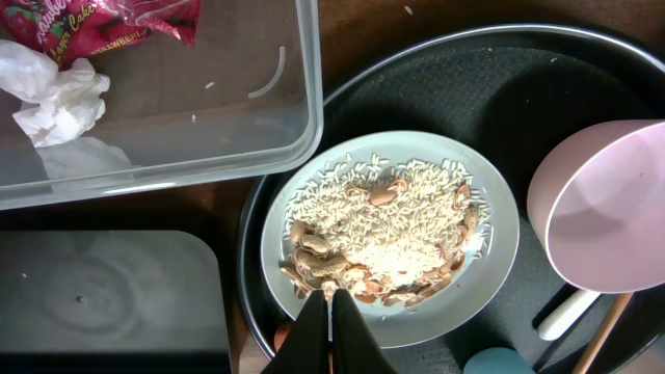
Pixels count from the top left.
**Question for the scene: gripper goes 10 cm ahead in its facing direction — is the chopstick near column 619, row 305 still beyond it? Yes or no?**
Yes

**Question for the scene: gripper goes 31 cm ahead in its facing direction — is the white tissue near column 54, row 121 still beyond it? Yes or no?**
No

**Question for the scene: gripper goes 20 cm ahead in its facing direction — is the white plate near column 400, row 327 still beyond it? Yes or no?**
No

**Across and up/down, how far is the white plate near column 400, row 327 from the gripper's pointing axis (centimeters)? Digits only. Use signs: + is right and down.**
5.8, 16.3

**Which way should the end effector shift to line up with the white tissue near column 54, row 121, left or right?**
left

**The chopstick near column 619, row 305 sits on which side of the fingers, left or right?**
right

